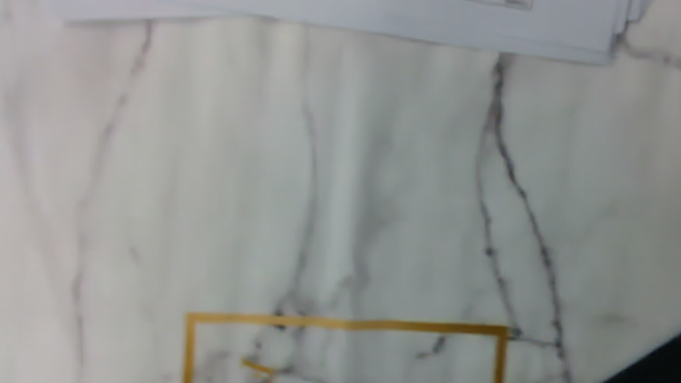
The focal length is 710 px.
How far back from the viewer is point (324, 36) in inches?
14.37

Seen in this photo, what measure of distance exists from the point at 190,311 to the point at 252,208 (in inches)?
2.66

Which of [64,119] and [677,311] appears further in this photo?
[64,119]

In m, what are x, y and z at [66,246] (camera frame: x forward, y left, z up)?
(0.398, 0.147, -0.030)

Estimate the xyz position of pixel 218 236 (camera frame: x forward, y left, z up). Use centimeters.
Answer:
(38.5, 6.5, -2.4)

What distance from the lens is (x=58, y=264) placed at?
0.400 m

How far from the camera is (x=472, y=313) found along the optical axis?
370mm

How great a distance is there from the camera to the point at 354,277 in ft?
1.236

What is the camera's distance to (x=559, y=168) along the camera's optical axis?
1.166ft

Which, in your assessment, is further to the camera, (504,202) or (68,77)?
(68,77)

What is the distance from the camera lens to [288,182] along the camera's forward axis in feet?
1.234

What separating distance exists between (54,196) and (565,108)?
10.76 inches

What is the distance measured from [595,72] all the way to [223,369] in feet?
0.829

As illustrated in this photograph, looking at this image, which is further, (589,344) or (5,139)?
(5,139)

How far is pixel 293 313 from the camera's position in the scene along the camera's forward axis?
38.4 cm

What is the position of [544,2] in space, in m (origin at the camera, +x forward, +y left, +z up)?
(0.347, -0.101, 0.094)

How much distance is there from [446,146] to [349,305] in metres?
0.100

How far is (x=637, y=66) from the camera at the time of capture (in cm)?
34.4

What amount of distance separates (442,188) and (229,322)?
0.450 feet

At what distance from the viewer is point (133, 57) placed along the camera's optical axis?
380 mm

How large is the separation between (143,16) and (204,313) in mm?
158
